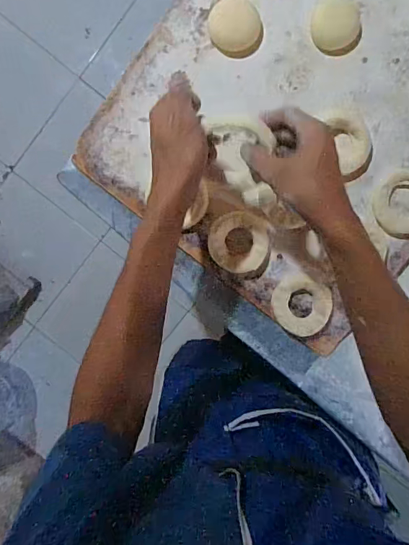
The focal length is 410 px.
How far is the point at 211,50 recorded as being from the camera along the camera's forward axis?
51.0 centimetres

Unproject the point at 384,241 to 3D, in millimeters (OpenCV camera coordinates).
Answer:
(224, -38, 514)

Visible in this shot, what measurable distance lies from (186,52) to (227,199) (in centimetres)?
18.7

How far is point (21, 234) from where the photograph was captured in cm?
144.8

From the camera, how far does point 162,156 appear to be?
39.2 centimetres

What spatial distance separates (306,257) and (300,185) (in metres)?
0.168

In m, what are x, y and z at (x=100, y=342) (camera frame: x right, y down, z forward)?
(-0.098, 0.067, 0.391)

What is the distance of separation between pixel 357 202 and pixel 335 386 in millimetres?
240

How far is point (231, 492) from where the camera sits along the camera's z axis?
0.485 meters

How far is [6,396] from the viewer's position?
1.435 m

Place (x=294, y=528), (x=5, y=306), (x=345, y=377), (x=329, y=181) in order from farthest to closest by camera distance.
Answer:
(x=5, y=306), (x=345, y=377), (x=294, y=528), (x=329, y=181)

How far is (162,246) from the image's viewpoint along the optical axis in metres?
0.395

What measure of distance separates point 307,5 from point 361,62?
93 mm

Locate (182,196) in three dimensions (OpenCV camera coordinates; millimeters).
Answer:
(-21, -72, 391)

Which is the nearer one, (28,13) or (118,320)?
(118,320)

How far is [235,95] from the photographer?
1.694 ft

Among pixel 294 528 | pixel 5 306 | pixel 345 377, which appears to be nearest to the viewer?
pixel 294 528

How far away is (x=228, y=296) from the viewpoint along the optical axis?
54.7 centimetres

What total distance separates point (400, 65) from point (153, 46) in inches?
11.83

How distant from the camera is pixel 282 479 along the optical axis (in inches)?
19.48

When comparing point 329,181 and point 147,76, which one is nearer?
point 329,181

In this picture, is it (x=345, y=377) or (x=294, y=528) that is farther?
(x=345, y=377)

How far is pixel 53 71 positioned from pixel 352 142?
1.397m
